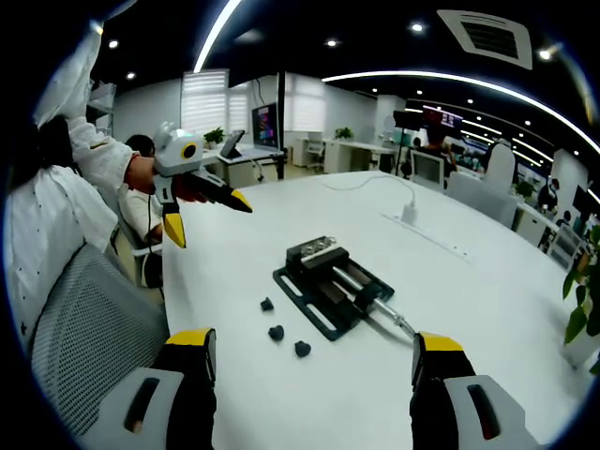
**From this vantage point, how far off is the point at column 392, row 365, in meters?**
0.188 m

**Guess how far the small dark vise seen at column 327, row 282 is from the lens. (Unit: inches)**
10.9 in

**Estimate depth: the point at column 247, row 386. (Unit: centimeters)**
16.1 cm

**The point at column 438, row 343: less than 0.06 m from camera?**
nope

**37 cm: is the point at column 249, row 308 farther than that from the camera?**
nope

